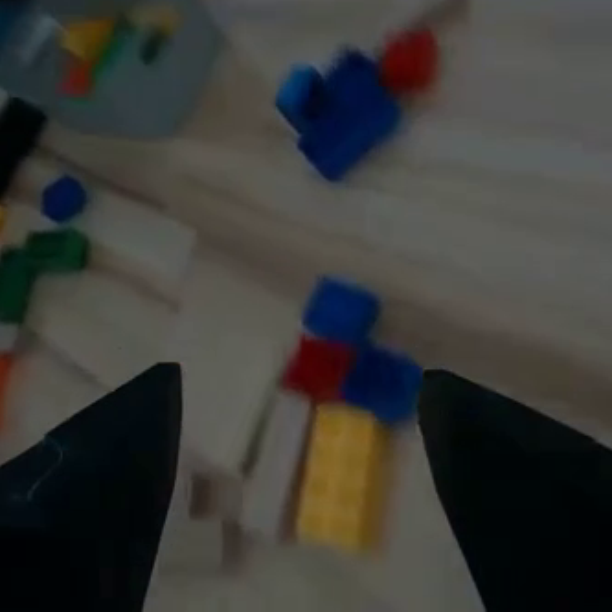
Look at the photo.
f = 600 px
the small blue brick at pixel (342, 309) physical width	0.04 meters
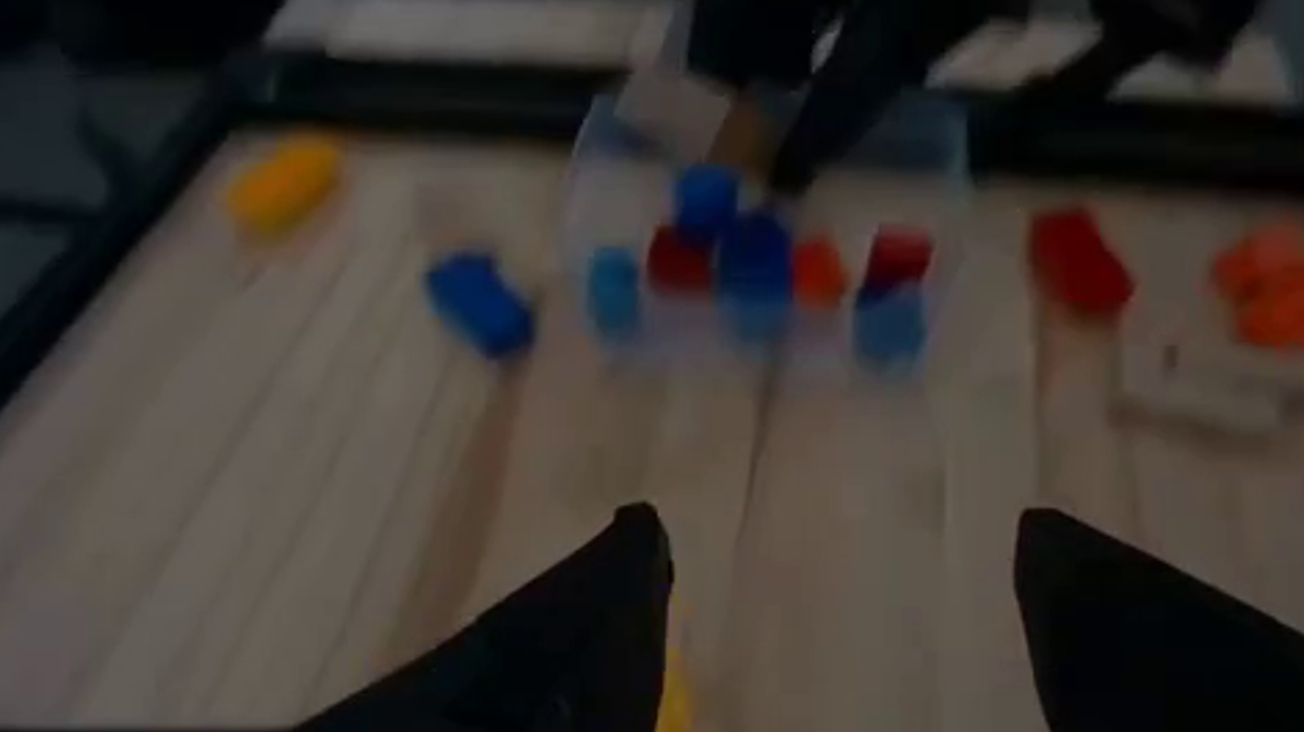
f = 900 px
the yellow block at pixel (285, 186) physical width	0.04 meters
